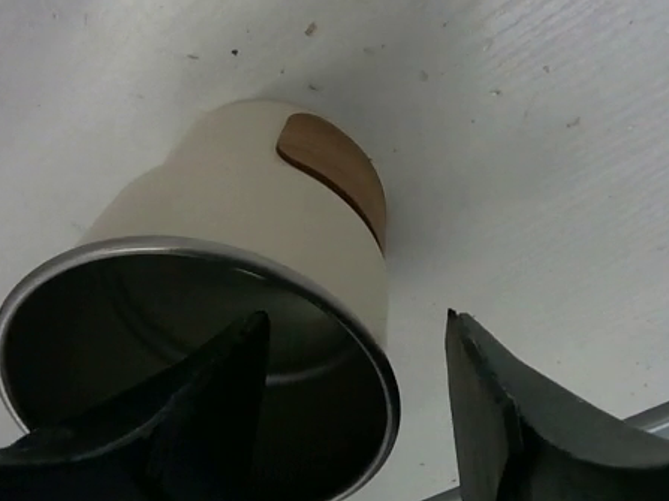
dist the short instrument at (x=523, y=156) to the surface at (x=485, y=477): Can't see any short instrument.
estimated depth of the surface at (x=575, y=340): 20.2 centimetres.
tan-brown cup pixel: (x=241, y=219)
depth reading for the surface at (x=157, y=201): 11.2 centimetres.
